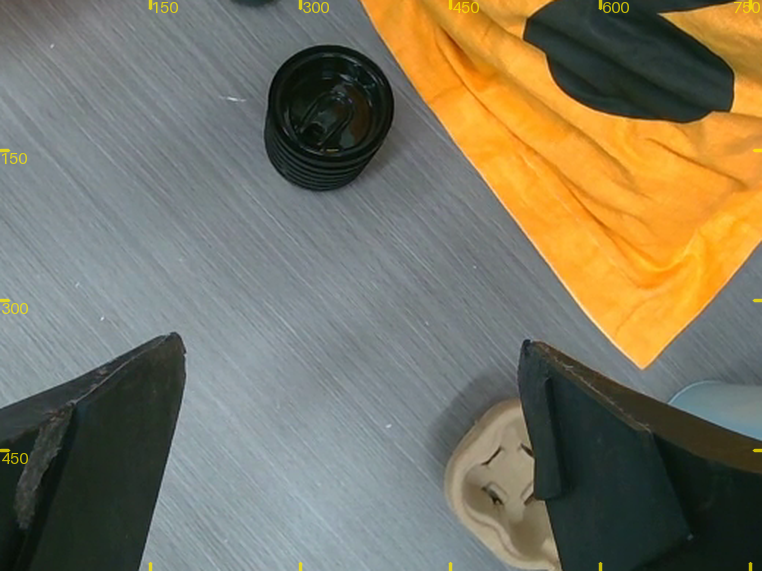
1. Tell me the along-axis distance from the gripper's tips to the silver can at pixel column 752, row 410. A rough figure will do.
11 cm
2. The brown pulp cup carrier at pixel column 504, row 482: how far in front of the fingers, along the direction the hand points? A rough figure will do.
9 cm
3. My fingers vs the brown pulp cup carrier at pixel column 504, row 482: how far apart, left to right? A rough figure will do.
12 cm right
